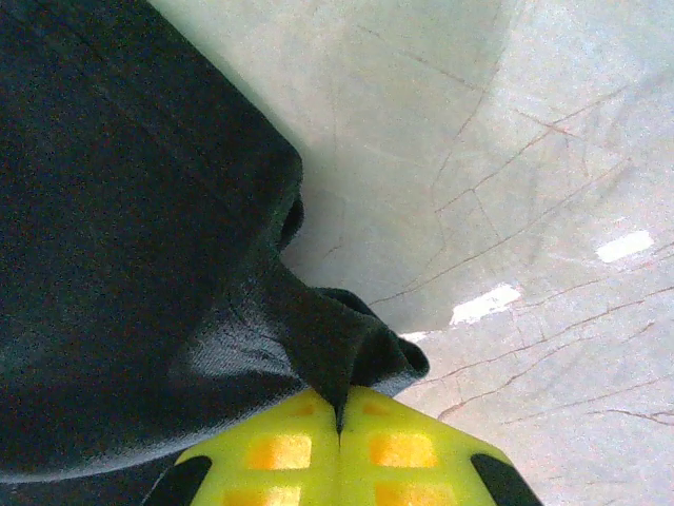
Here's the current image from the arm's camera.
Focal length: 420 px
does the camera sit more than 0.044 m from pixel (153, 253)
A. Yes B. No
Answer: A. Yes
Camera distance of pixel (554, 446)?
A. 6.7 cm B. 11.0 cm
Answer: B. 11.0 cm
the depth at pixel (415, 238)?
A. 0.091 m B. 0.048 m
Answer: A. 0.091 m
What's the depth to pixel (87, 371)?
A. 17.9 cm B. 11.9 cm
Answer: B. 11.9 cm
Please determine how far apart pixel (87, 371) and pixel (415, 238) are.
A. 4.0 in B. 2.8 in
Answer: A. 4.0 in
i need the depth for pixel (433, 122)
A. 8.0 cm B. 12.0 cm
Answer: A. 8.0 cm
